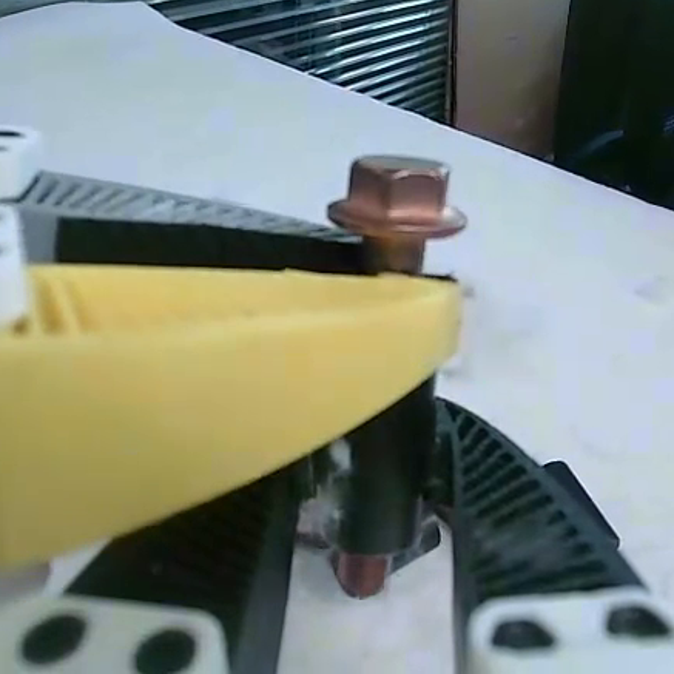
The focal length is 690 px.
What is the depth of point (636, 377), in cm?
33.9
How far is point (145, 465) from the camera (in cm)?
7.2
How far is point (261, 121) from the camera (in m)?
0.56
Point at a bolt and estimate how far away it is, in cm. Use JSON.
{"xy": [397, 199], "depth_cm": 10.6}
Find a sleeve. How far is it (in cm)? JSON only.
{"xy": [390, 435], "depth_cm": 11.6}
